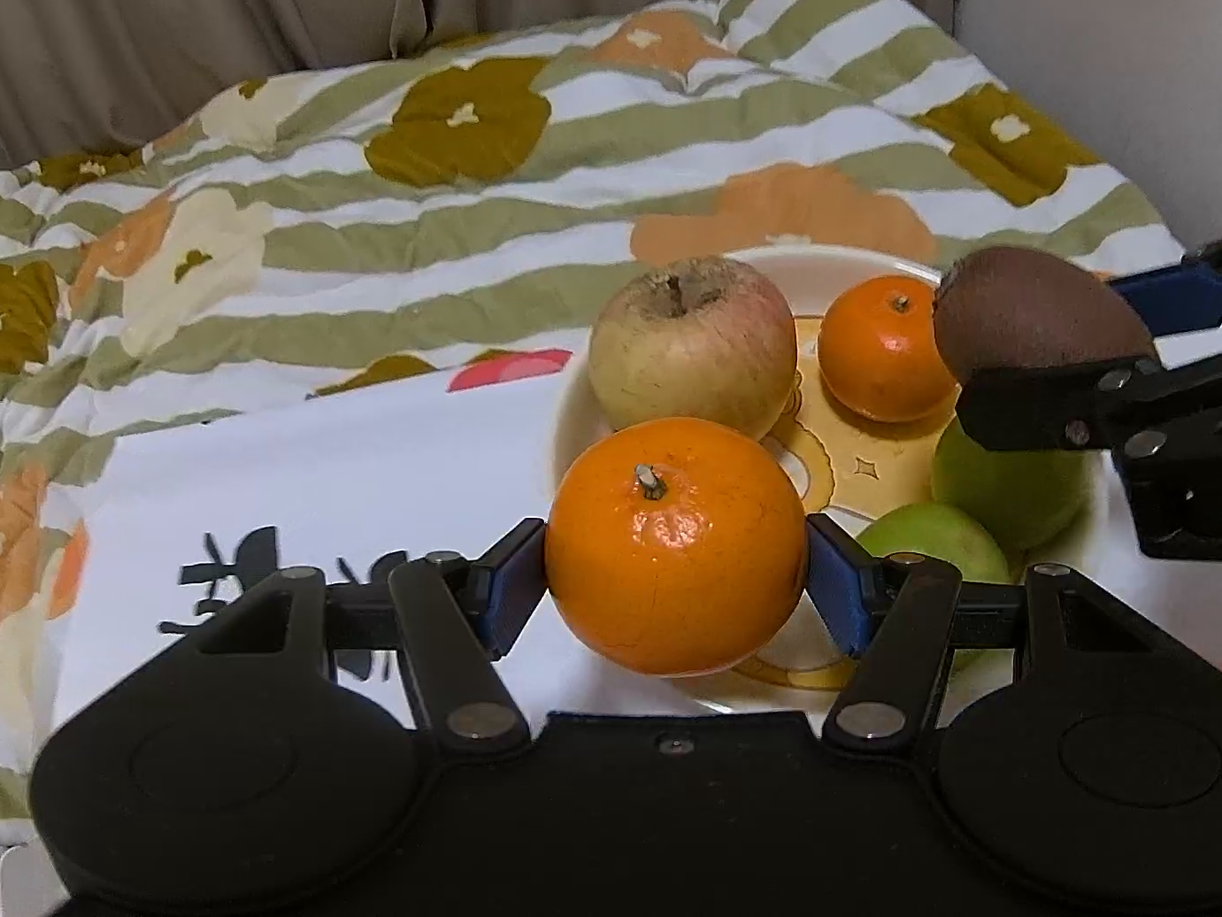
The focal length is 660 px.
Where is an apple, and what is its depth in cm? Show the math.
Location: (697, 335)
Opposite edges: (590, 336), (796, 352)
Apparent span = sqrt((796 - 590)^2 + (352 - 336)^2) = 207 px
Real span ≈ 6.9 cm
Depth = focal length * real span / apparent span = 660 * 6.9 / 207 = 22.0 cm
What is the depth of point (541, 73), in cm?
77.1
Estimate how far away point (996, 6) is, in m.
1.014
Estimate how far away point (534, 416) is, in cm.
27.4
